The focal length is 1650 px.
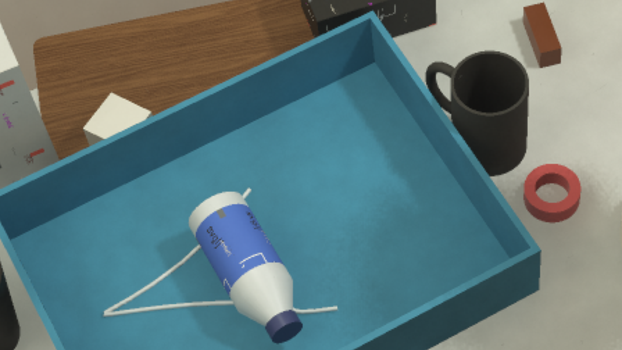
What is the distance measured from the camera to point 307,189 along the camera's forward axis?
60.87 inches

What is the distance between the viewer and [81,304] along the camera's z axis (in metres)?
1.50

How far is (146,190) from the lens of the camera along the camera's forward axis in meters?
1.56

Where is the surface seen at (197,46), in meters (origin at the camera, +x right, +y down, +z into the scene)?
(-0.112, -0.127, 1.646)

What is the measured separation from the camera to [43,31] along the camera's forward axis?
2129mm

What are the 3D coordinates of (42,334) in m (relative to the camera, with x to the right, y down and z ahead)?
(-0.241, 0.143, 1.497)

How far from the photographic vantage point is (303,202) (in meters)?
1.54

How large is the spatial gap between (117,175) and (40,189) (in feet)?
0.25

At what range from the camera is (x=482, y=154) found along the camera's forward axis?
1508 mm

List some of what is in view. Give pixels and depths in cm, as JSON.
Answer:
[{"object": "block", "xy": [542, 35], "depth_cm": 158.5}]

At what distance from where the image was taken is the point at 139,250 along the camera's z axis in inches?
60.19

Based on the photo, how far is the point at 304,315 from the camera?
1478mm
